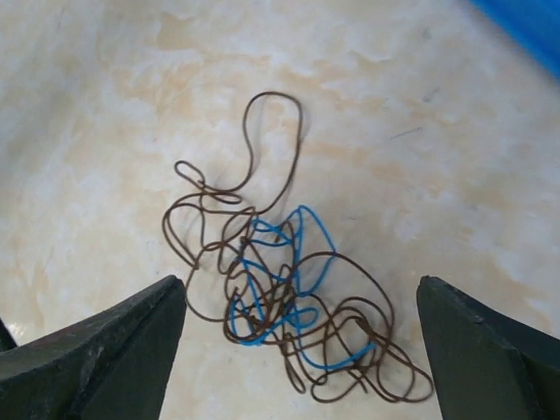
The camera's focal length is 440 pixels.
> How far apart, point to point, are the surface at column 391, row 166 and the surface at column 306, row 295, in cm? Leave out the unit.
9
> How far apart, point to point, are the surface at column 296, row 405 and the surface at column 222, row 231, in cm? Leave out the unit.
11
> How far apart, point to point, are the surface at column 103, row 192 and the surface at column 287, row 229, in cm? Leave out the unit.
14
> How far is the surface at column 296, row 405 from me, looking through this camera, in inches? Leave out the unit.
10
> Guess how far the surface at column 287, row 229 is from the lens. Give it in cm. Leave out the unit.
26
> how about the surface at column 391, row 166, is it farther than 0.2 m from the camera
yes
